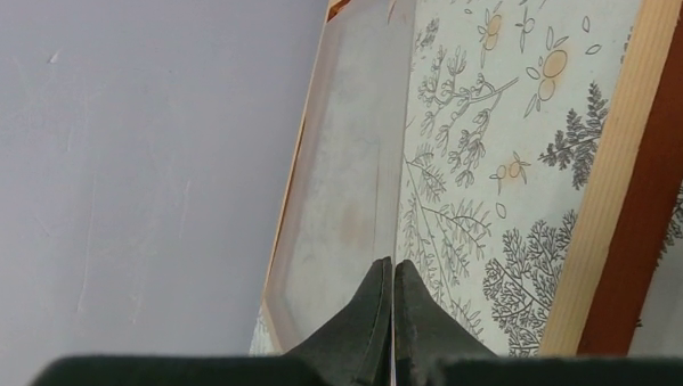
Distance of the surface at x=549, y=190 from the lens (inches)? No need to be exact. 7 inches
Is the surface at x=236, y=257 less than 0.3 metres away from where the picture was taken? No
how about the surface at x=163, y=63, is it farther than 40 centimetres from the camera Yes
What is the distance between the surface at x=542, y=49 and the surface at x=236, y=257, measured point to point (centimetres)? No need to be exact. 55 centimetres
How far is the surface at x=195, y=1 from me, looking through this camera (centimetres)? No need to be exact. 58 centimetres
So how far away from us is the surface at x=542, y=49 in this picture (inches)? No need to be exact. 8 inches
